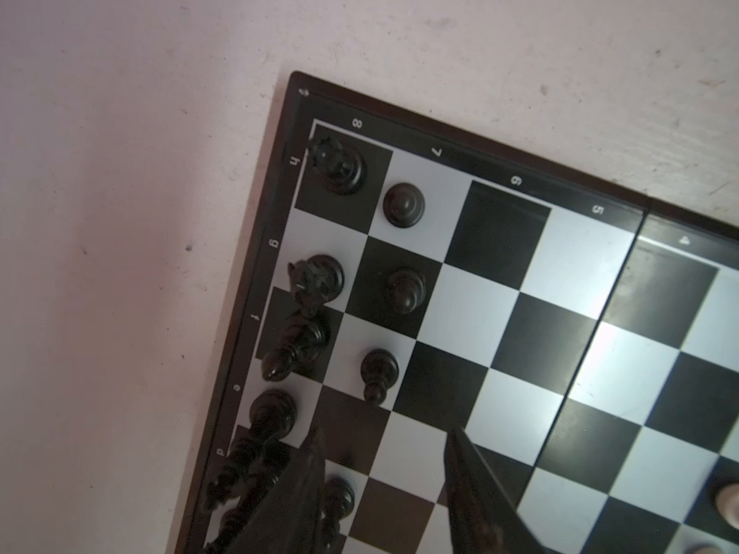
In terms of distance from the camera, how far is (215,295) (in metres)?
0.155

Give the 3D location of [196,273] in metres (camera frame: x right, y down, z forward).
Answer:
(-0.084, -0.002, 0.154)

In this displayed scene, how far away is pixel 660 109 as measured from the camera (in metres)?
0.118

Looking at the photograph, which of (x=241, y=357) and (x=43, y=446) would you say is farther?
(x=43, y=446)

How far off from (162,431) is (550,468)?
0.627 feet

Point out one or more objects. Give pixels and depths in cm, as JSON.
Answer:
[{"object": "black pawns", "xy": [379, 374], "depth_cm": 12.6}]

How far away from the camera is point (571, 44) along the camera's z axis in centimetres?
11.8

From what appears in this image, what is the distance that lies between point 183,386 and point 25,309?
92 millimetres

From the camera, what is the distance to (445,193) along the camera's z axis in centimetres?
11.8

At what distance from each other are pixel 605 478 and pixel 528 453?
0.107 feet

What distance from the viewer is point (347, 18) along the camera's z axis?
128 mm

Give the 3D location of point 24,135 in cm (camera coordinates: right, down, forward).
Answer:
(-16.6, -6.4, 15.6)

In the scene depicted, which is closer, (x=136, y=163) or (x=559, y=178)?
(x=559, y=178)

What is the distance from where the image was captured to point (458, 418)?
13.1 centimetres

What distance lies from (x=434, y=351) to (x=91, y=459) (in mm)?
200

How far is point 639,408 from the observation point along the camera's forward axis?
0.121 m

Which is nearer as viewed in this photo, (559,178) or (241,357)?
(559,178)

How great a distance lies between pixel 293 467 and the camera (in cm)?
7.9
